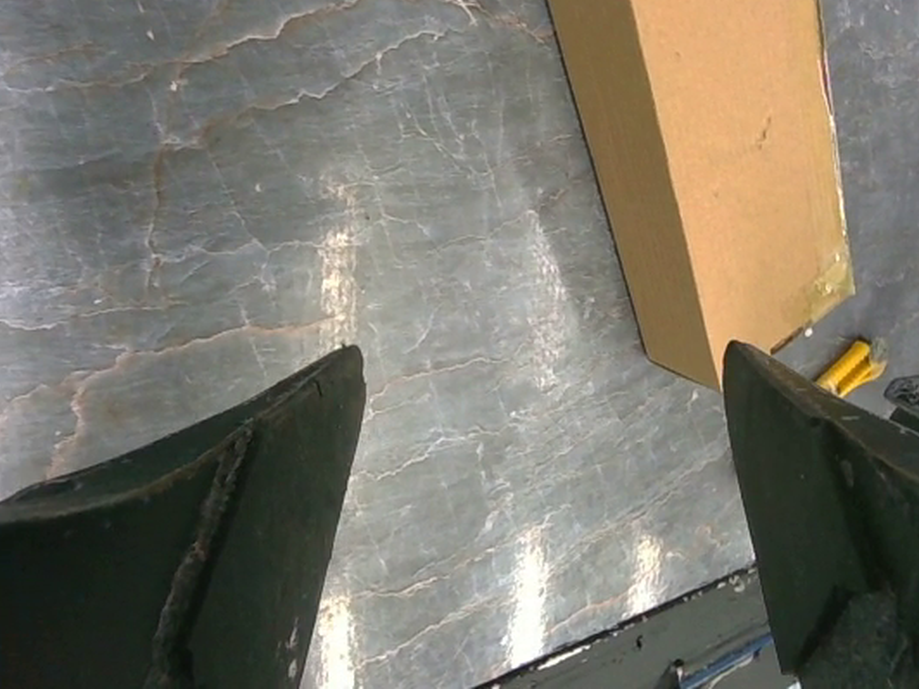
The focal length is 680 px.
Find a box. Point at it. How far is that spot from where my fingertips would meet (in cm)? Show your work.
Where the fingertips would meet: pixel (540, 365), depth ≈ 14.9 cm
Box: pixel (688, 23), depth ≈ 23.4 cm
Ahead = object depth − fingertip depth = 23.4 − 14.9 = 8.5 cm
Right of the fingertips ≈ 5.0 cm
Down from the fingertips ≈ -10.7 cm
Straight-line distance = √(ahead² + right² + down²) = √(8.5² + 5.0² + (-10.7)²) = 14.6 cm
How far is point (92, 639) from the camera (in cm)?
6.3
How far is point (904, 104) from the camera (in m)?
0.42
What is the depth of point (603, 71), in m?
0.25
